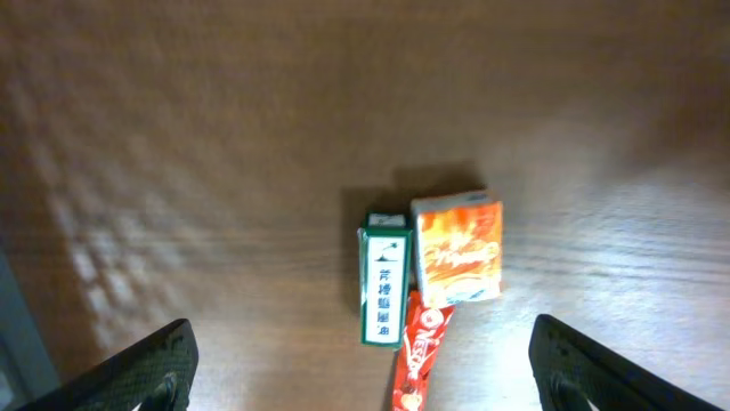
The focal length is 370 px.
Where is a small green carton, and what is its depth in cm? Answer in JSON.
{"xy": [386, 233], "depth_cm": 23.4}
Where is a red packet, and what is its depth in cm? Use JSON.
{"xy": [427, 320], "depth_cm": 28.3}
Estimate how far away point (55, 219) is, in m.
0.260
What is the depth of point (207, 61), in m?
0.219
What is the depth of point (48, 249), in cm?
27.0
